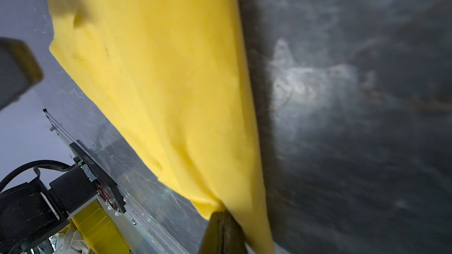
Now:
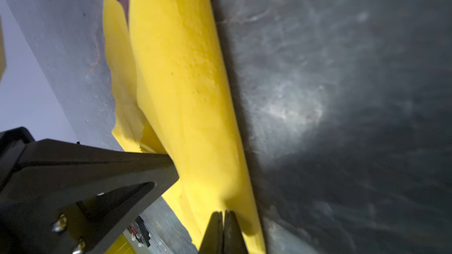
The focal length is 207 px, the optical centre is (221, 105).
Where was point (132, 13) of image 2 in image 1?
out of view
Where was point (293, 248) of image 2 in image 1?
[313, 126]
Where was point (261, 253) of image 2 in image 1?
[255, 150]
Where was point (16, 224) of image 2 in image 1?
out of view
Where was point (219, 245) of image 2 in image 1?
on the gripper
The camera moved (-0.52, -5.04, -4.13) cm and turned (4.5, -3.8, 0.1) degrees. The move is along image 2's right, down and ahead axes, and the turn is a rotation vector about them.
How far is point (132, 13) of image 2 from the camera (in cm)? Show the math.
Match in image 1: out of view, so can't triangulate
Estimated depth ≈ 7.6 cm
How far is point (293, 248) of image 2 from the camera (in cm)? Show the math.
Match in image 1: (313, 126)
Lens distortion: small, but non-square pixels can throw off triangulation
Estimated depth ≈ 9.1 cm
